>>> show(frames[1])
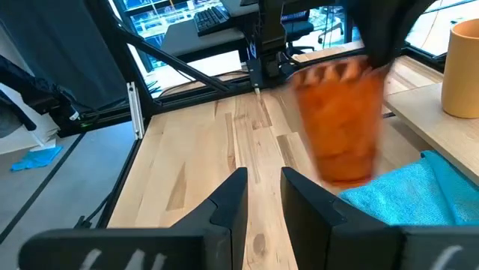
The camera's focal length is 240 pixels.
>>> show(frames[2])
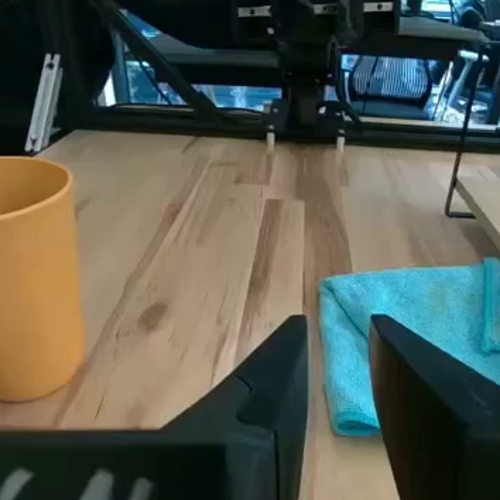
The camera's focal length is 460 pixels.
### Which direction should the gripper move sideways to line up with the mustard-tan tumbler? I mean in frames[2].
Left

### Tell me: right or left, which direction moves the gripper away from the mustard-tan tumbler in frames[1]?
Left

